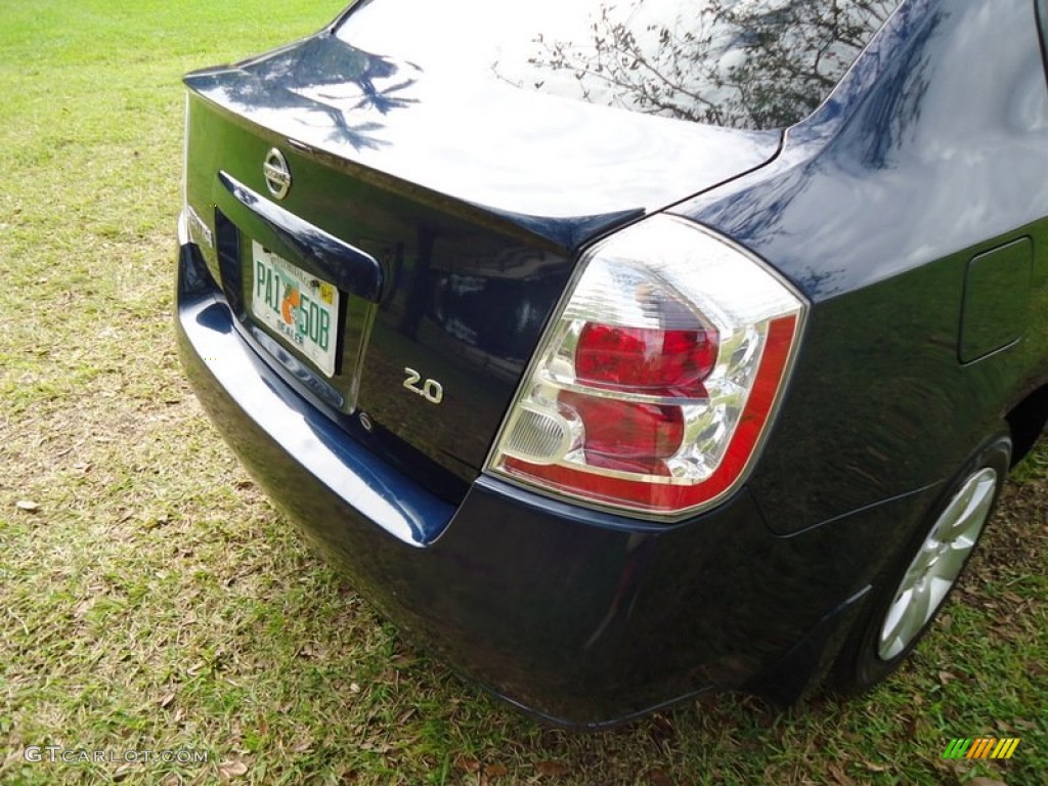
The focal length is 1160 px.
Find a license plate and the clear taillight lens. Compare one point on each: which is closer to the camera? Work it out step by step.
License plate: at (296, 306), depth ≈ 210.5 cm
Clear taillight lens: at (654, 376), depth ≈ 166.9 cm
Compare the depths: 166.9 < 210.5
Closer to the camera: clear taillight lens
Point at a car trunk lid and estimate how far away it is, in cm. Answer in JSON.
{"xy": [422, 225], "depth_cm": 180.8}
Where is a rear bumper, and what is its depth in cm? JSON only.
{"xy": [542, 558], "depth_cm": 172.0}
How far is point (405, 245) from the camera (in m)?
1.831
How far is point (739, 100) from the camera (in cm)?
192.7
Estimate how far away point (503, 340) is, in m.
1.738
